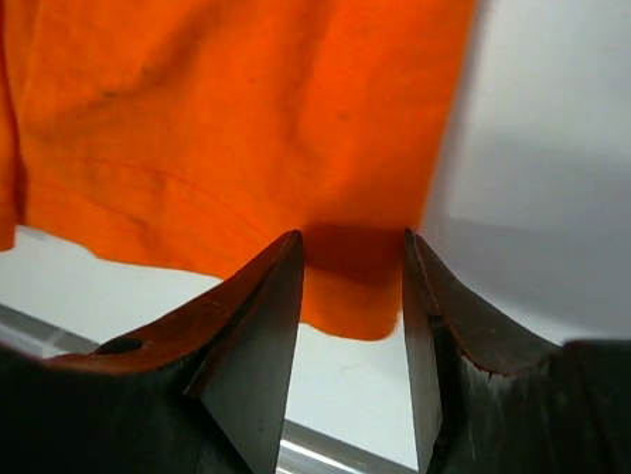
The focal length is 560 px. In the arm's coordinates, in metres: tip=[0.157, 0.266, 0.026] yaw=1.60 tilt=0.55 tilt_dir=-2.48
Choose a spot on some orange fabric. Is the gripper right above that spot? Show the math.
Orange fabric: at (184, 48)
Where the gripper would land: (358, 235)
Offset right in the image ≈ -0.048 m
Offset up in the image ≈ 0.049 m
Image right, in the arm's axes = (cos(yaw), sin(yaw)) = (cos(1.60), sin(1.60)) = (-0.029, 1.000)
Image up, in the arm's axes = (-sin(yaw), cos(yaw)) = (-1.000, -0.029)
Move = offset right × image right + offset up × image up = -0.048 × (-0.029, 1.000) + 0.049 × (-1.000, -0.029) = (-0.048, -0.049) m
Target = tip + move = (0.157, 0.266) + (-0.048, -0.049) = (0.109, 0.217) m
Distance to move = √((-0.048)² + (-0.049)²) = 0.069 m
Lined up (within 0.02 m)? 0.069 ≥ 0.02, so no
